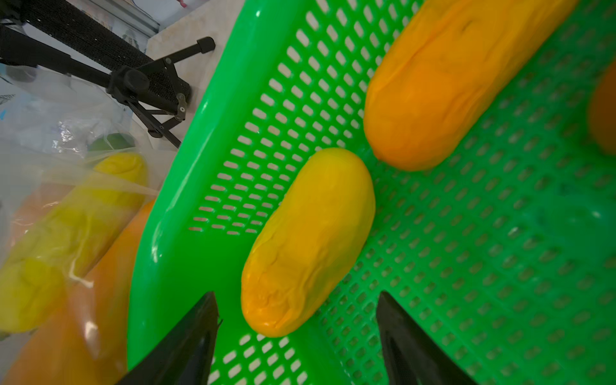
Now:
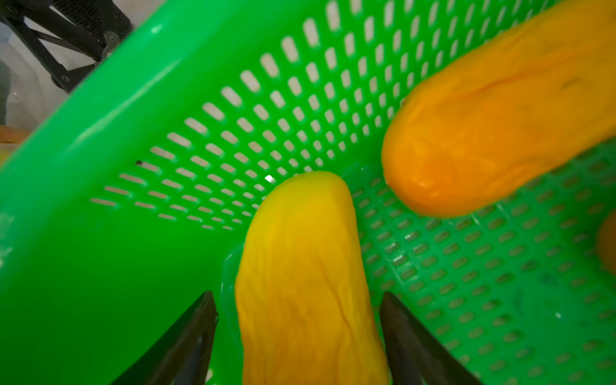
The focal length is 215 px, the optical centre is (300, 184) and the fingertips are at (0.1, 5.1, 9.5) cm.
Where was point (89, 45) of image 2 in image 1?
[170, 106]
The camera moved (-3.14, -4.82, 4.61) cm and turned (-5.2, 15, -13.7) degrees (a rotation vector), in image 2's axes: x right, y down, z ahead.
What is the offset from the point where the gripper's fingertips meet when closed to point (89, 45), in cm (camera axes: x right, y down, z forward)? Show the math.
Same point in image 1: (170, 106)
Lens distortion: small, but non-square pixels can throw off triangulation
Depth by eye ≈ 17.8 cm
Right of the camera ≈ -17.5 cm
Down from the camera ≈ -10.7 cm
From the fingertips = (right, down, depth) - fingertips = (-17.5, -10.7, 17.8) - (0.1, 5.1, 9.5) = (-17.6, -15.8, 8.3) cm
Would the fingertips close on that exact spot? no
